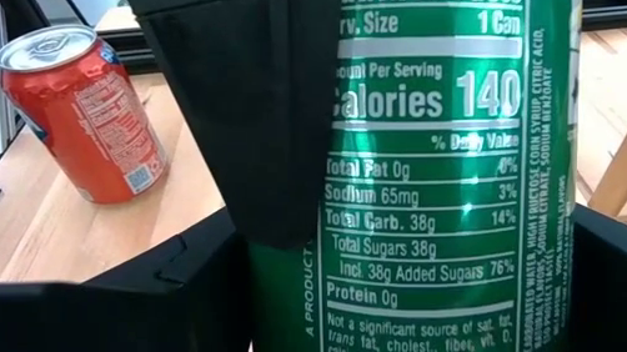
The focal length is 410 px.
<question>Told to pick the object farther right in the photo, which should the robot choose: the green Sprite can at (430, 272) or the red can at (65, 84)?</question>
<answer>The green Sprite can.</answer>
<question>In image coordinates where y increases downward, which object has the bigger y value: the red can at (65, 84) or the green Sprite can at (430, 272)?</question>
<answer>The green Sprite can.</answer>
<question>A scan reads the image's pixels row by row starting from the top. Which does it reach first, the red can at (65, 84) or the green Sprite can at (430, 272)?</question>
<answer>The red can.</answer>
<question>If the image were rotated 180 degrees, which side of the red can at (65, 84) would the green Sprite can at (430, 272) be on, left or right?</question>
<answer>Left.</answer>
